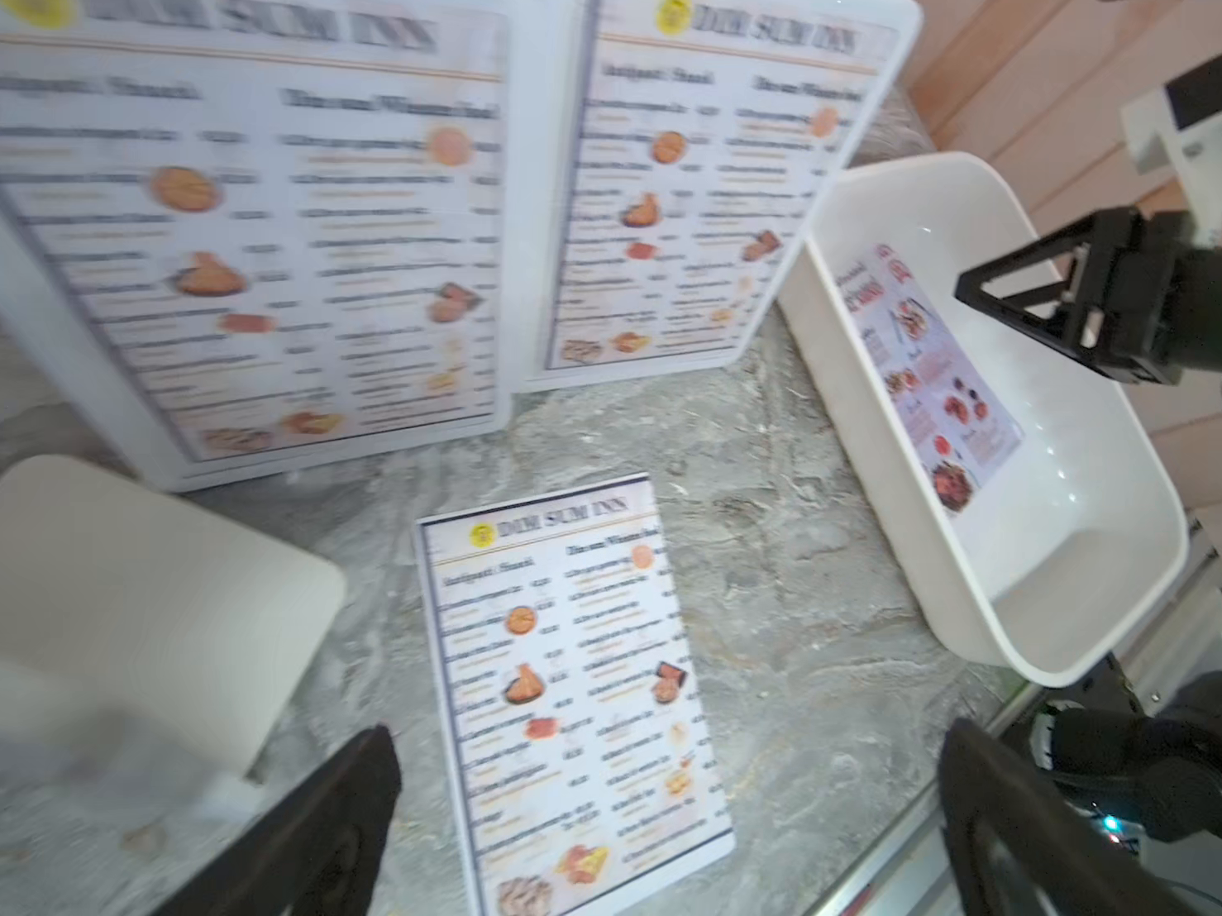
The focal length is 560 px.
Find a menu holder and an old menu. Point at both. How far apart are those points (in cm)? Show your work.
Menu holder: pixel (207, 163), depth ≈ 16.5 cm
Old menu: pixel (588, 789), depth ≈ 29.5 cm
Offset across the image ≈ 27.0 cm
Depth offset = 29.5 − 16.5 = 13.0 cm
Distance = √(offset across the image² + depth offset²) = √(27.0² + 13.0²) = 30.0 cm
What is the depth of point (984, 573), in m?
0.432
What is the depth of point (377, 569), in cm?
28.9
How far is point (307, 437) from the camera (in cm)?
27.2
